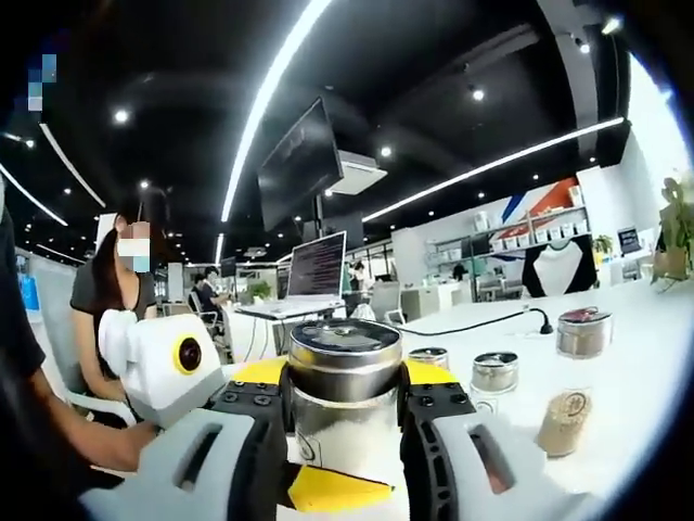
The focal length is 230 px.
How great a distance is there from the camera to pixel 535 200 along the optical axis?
3.562m

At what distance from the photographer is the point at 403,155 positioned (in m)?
3.358

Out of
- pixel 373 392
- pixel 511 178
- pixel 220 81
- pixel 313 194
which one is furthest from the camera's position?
pixel 511 178

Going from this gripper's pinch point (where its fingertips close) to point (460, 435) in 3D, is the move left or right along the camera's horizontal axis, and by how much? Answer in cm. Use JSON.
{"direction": "right", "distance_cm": 2.3}

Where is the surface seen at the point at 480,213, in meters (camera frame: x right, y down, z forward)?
(3.142, -1.082, 4.528)

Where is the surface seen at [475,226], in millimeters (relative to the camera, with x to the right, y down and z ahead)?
(3035, -787, 4649)

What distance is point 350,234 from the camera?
2.048m

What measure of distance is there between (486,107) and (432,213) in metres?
3.579

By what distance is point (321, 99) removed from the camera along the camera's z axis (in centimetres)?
65.6

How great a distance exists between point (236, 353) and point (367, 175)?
2868 mm

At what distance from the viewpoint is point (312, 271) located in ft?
2.853

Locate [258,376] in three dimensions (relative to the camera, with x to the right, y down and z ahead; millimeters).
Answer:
(-36, 48, 82)

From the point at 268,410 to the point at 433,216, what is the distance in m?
6.156

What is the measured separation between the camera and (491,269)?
14.017ft

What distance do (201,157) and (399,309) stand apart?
11.492 ft

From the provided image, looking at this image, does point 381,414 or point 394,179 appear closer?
point 381,414

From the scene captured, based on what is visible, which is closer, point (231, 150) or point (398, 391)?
point (398, 391)

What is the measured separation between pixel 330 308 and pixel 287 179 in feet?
1.746

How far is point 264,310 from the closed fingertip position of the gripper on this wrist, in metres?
0.595

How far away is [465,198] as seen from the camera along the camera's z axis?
4862 millimetres

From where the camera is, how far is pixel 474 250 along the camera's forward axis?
3377 mm

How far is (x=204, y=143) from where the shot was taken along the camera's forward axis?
2438 millimetres

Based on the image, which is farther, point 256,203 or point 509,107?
point 256,203

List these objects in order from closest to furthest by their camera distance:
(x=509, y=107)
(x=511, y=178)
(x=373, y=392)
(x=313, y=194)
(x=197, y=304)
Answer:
(x=373, y=392) < (x=313, y=194) < (x=509, y=107) < (x=197, y=304) < (x=511, y=178)

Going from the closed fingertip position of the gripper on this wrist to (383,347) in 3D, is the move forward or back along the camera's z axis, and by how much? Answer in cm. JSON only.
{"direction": "back", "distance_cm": 3.9}

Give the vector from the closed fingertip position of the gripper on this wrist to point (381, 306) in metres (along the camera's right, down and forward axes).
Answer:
(0.437, 0.508, 2.604)

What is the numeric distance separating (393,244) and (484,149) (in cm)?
350.5
